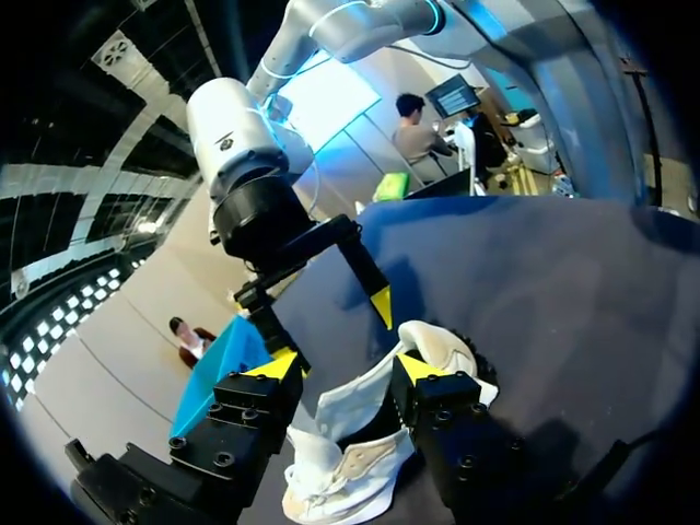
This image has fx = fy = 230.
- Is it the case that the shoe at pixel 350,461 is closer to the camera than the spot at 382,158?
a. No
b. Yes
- b. Yes
